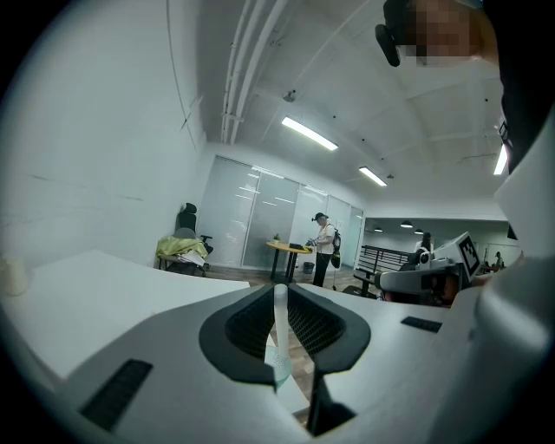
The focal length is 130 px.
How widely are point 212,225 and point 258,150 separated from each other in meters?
1.96

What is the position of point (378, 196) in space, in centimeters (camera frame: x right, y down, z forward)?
(353.1, -87.1, 394.1)

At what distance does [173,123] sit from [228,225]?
199.0cm

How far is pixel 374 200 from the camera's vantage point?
4.09 meters

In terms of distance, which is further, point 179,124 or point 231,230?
point 231,230

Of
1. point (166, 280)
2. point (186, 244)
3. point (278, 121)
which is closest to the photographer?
point (166, 280)

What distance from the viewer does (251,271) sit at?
2622 millimetres

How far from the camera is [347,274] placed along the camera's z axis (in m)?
3.53

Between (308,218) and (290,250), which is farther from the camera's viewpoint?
(308,218)

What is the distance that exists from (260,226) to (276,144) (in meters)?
2.02

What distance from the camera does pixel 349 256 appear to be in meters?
4.14

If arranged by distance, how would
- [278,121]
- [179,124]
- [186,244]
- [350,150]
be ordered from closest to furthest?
[179,124] < [186,244] < [278,121] < [350,150]

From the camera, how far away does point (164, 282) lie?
0.41m

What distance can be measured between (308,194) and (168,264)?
3.30m

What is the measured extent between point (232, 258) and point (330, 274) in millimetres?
2531

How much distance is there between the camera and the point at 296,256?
2375 mm

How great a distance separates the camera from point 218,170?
8.078 feet

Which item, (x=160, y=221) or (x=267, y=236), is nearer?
(x=160, y=221)

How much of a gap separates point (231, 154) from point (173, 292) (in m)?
2.81

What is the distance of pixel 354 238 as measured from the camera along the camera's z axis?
164.87 inches

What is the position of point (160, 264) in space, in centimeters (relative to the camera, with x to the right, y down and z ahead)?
(-150.4, 55.2, 129.6)

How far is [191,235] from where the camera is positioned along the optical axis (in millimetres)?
1746

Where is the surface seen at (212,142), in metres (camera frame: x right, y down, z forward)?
(-1.380, -1.650, 2.346)
